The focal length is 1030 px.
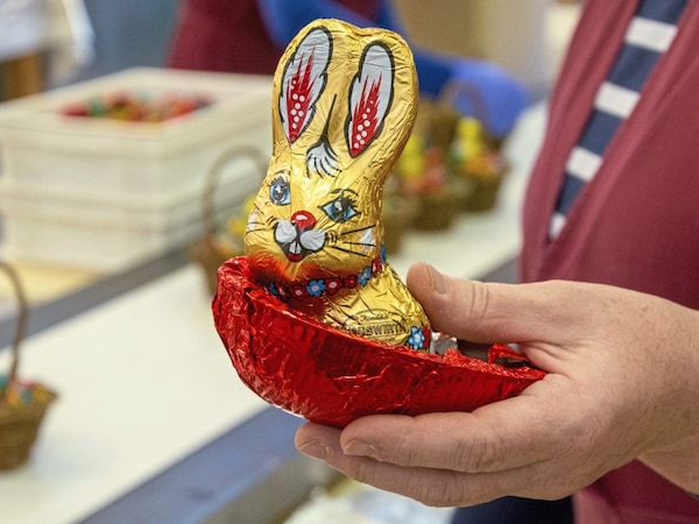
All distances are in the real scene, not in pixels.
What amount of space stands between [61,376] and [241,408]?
23 cm

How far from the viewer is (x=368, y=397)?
45 centimetres

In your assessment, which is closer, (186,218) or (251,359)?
(251,359)

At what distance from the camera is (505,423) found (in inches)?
17.7

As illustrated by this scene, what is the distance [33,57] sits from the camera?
3.40 m

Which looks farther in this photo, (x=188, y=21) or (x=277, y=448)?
(x=188, y=21)

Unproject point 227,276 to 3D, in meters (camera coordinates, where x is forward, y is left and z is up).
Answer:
(0.46, 0.05, -0.01)

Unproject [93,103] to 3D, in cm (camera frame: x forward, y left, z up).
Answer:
(191, 47, 29)

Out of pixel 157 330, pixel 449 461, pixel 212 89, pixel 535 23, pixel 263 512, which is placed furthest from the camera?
pixel 535 23

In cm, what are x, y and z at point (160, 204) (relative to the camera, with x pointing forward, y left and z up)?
(166, 30, 9)

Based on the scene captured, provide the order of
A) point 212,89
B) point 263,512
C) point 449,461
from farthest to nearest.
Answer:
point 212,89, point 263,512, point 449,461

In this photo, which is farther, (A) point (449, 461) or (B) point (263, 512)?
(B) point (263, 512)

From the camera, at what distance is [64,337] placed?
1.26 meters

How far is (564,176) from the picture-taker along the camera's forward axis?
73 centimetres

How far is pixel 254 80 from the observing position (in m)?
2.07

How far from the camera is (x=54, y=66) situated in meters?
3.47

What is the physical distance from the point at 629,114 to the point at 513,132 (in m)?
1.47

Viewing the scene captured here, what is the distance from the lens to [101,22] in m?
3.55

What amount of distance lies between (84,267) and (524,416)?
146cm

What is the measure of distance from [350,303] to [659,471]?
227 millimetres

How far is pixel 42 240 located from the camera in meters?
1.82

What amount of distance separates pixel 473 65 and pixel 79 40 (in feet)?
5.58

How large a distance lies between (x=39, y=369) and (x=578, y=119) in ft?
2.33
